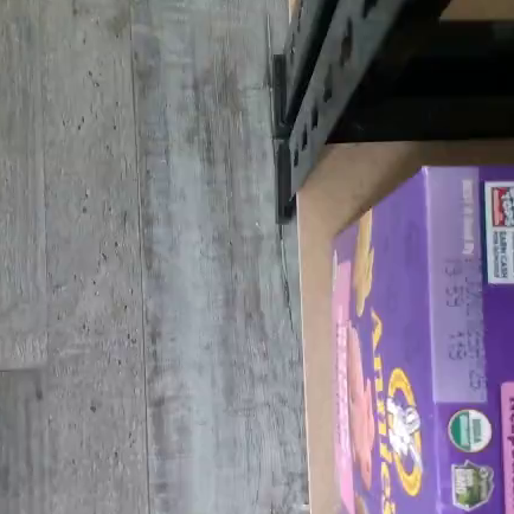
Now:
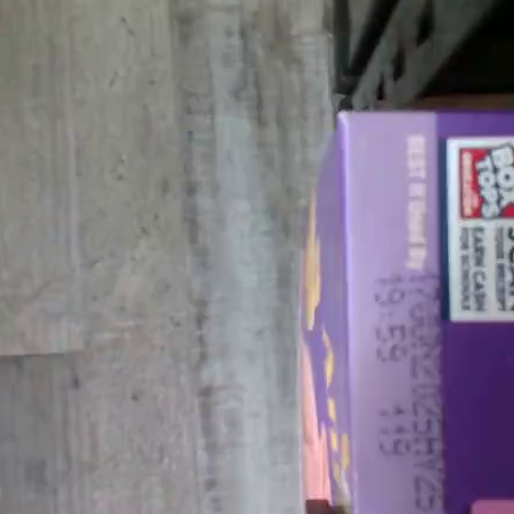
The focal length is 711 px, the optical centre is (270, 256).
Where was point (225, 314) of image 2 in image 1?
[177, 332]
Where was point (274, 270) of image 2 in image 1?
[221, 292]
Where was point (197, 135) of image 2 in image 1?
[153, 173]
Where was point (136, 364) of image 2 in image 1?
[95, 377]
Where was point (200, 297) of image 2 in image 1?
[154, 316]
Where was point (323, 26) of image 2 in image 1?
[265, 82]
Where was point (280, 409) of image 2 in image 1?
[225, 417]
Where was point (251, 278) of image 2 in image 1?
[201, 300]
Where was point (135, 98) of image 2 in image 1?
[99, 141]
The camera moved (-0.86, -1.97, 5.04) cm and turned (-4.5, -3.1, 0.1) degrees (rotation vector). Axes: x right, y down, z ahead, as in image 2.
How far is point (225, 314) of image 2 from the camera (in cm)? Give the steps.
In image 1: (177, 332)
Lens distortion: small
Corrected for the turn = (177, 332) rotated by (4.5, 3.1, -0.1) degrees = (216, 276)
Disparity in y = 276 - 314 = -38 px
Pixels from centre = 276 - 256 = 20 px
Depth = (focal length * move down - pixels from centre * move ahead) / disparity = (711 * (-1.97) - 20 * 5.04) / (-38) = (-1400.67 - 100.8) / (-38) = -1501.47 / (-38) = 39.5 cm
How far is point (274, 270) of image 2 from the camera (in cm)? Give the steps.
In image 1: (221, 292)
Lens distortion: small
Corrected for the turn = (221, 292) rotated by (4.5, 3.1, -0.1) degrees = (260, 236)
Disparity in y = 236 - 270 = -34 px
Pixels from centre = 236 - 256 = -20 px
Depth = (focal length * move down - pixels from centre * move ahead) / disparity = (711 * (-1.97) - (-20) * 5.04) / (-34) = (-1400.67 - (-100.8)) / (-34) = -1299.87 / (-34) = 38.2 cm
